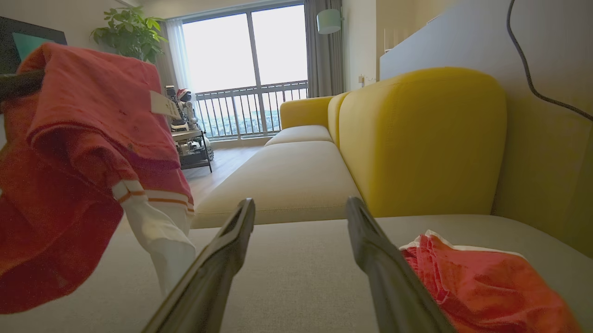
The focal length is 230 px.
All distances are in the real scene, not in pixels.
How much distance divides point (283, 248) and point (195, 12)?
439.7 cm

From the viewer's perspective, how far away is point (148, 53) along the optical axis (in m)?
2.988

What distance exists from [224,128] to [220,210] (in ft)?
12.629

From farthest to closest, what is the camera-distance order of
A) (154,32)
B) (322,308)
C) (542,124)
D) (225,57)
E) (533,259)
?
(225,57)
(154,32)
(542,124)
(533,259)
(322,308)

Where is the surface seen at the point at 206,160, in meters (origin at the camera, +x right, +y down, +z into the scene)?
(-1.133, -0.307, 2.887)

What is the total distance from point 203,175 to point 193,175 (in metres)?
0.140

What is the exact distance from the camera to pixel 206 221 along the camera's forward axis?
0.710 m

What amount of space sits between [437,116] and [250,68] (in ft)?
13.073

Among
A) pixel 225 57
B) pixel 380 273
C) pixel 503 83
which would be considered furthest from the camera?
pixel 225 57

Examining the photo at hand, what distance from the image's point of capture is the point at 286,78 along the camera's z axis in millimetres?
3855

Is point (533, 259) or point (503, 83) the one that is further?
point (503, 83)

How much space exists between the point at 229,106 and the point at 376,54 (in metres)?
3.033

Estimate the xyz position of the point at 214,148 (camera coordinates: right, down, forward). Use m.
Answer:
(-1.486, -0.656, 4.126)

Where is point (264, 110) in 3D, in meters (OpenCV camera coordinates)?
(-0.567, -1.329, 4.065)

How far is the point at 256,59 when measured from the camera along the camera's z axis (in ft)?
12.573

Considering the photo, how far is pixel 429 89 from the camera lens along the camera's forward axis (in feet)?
1.734

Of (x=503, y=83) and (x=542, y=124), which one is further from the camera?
(x=503, y=83)

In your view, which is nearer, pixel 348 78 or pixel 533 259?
pixel 533 259

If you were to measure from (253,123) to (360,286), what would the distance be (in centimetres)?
413.7

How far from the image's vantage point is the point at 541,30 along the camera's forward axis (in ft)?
1.399

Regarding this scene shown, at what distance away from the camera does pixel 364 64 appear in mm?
2098

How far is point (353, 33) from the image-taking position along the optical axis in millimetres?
2540

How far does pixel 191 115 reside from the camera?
2.991 metres
